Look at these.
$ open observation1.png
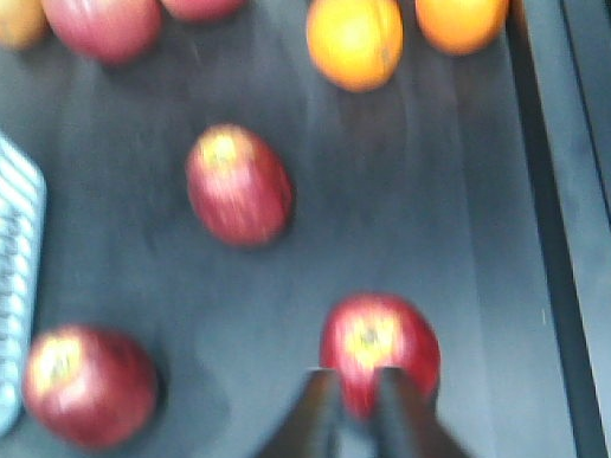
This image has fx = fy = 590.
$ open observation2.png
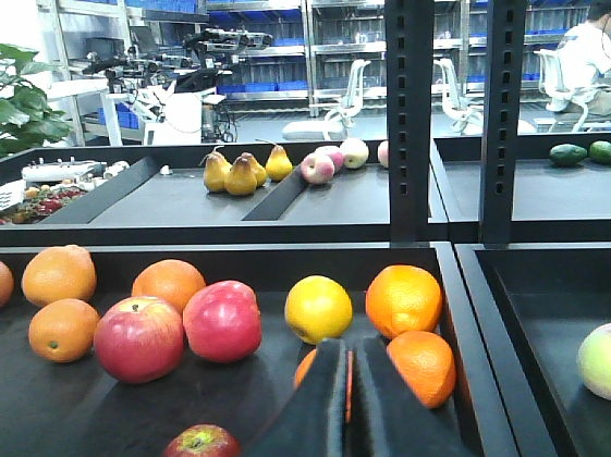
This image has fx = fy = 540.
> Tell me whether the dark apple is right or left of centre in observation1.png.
left
